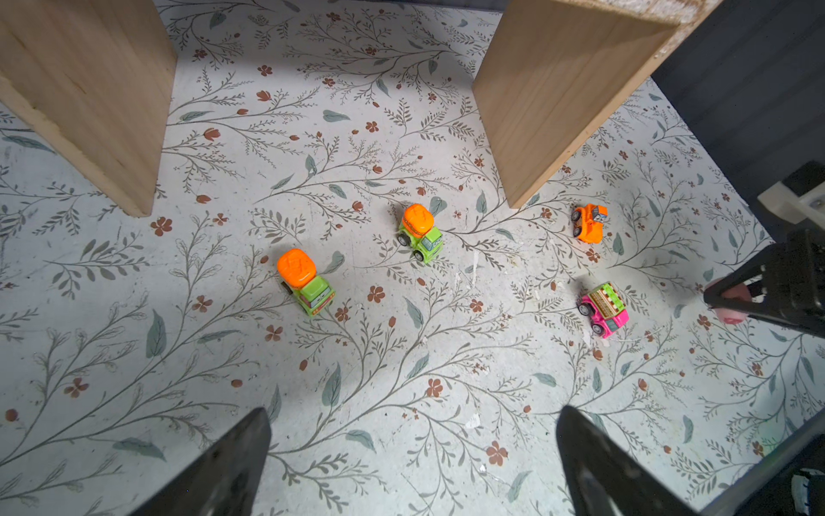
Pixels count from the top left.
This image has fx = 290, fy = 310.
- From the tips of the fingers, how far forward along the approach axis is the pink car? Tell me briefly.
- Still 7.4 inches.
- Quick one: depth of the orange vehicle seen at (588, 217)? Tell me briefly.
- Somewhere near 14.1 inches.
- How should I move, left or right, to get my gripper in line with the pink car? Tell me briefly.
- Looks like right.
